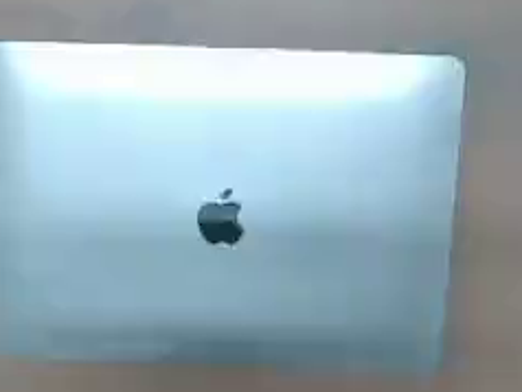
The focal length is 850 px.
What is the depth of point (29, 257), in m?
0.564
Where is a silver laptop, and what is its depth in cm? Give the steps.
Pixel: (198, 202)
Edges: (216, 360), (227, 49)
Size in the image = √((227 − 216)² + (360 − 49)²) = 311 px
True size ≈ 20.5 cm
Distance = focal length × true size / size in the image = 850 × 20.5 / 311 = 56.0 cm
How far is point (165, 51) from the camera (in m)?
0.540
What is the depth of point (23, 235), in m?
0.562
